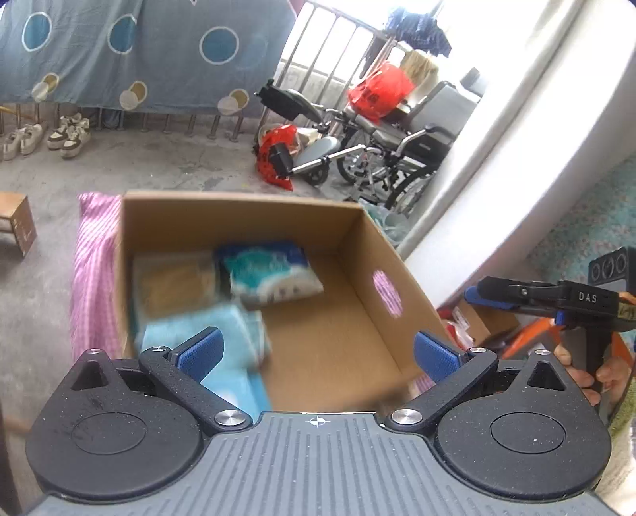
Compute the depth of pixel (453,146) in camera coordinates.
Maybe 111.4 cm.
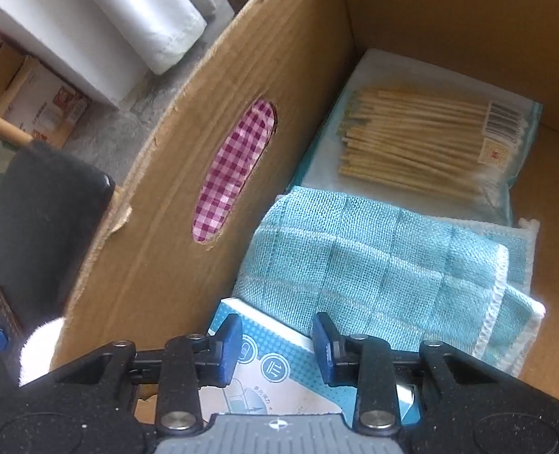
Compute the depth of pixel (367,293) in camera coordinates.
Maybe 15.6 cm.
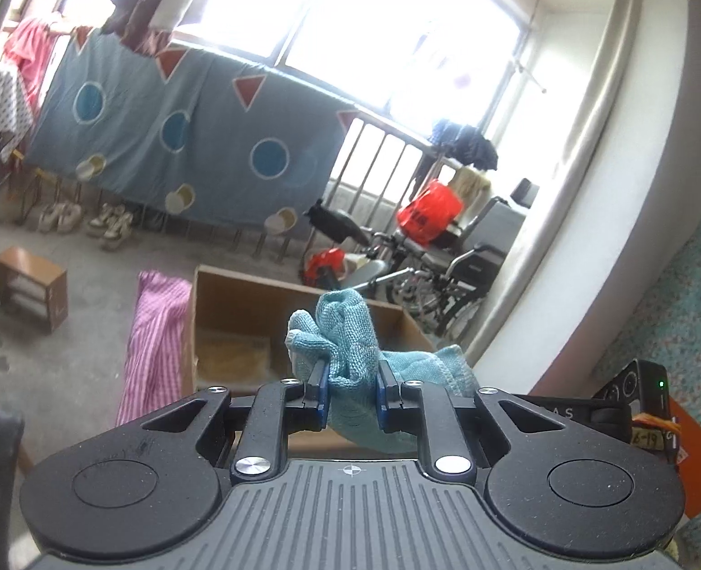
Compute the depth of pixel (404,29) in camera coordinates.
Maybe 159.6 cm.
